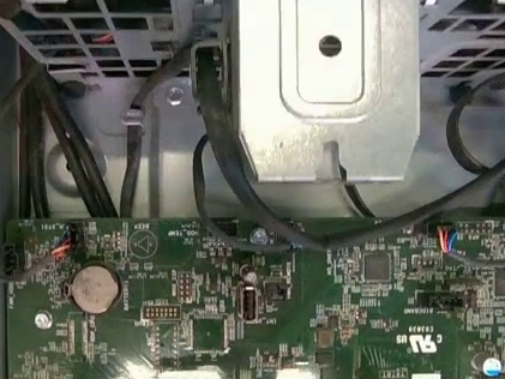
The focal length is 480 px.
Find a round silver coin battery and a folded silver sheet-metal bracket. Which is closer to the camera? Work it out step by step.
Round silver coin battery: pixel (97, 289), depth ~ 20.2 cm
Folded silver sheet-metal bracket: pixel (330, 54), depth ~ 12.6 cm
Compare the depths: 12.6 < 20.2
Closer to the camera: folded silver sheet-metal bracket
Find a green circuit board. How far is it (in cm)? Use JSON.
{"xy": [209, 343], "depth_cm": 20.8}
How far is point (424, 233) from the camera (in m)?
0.208
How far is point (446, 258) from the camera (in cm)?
20.8
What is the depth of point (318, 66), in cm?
12.5
